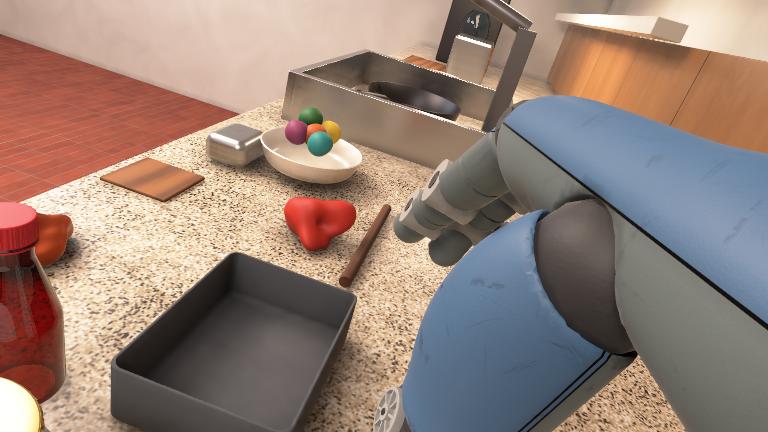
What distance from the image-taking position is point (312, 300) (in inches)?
19.41

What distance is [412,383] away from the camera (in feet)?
0.46

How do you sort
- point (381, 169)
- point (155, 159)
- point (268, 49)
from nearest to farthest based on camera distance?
point (155, 159) < point (381, 169) < point (268, 49)

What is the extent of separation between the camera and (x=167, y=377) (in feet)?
1.31

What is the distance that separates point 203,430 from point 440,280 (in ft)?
1.25

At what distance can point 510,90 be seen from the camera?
1.06 metres

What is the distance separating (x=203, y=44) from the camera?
3.64m

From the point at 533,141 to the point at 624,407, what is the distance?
48.3cm

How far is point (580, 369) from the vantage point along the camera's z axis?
0.11 meters

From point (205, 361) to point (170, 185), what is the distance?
1.107 ft

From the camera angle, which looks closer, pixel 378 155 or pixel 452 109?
pixel 378 155

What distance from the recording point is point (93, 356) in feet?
1.31

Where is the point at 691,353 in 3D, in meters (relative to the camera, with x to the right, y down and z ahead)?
(0.051, 0.023, 0.079)

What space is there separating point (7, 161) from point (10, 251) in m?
2.58

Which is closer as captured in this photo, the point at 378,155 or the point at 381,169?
the point at 381,169

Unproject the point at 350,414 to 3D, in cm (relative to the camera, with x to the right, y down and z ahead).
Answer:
(-2.9, 17.4, 41.7)

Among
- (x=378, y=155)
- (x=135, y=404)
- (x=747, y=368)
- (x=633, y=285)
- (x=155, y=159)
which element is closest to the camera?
(x=747, y=368)

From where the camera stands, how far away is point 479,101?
1592mm

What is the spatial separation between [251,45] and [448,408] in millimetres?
3813

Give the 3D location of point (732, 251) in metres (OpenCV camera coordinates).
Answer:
(0.057, 0.006, 0.078)

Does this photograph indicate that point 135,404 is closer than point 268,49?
Yes

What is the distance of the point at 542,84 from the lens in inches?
121.19

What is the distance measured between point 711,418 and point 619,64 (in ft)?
5.86
